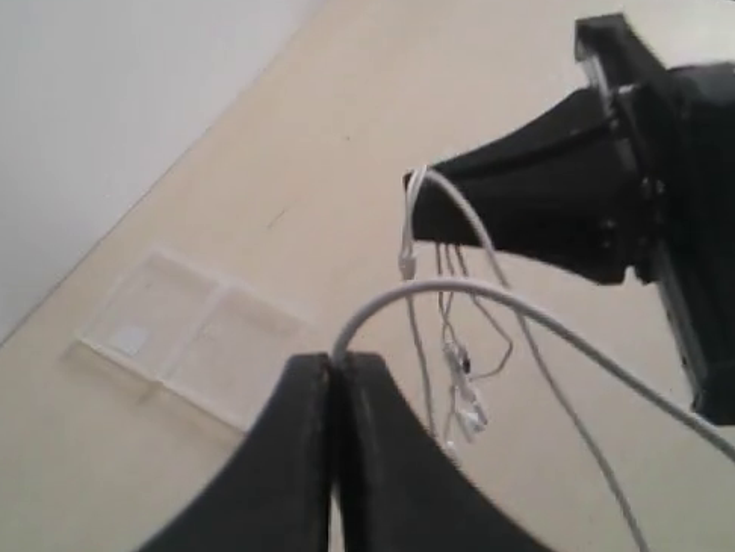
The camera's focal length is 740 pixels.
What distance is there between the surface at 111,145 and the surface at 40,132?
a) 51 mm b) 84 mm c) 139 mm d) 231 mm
b
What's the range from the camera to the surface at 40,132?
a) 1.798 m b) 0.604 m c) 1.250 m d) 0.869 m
b
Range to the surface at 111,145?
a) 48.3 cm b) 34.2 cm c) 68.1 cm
c
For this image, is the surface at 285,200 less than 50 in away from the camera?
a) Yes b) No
a
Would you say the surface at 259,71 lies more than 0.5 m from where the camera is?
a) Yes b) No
a
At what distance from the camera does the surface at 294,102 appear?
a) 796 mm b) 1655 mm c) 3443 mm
a
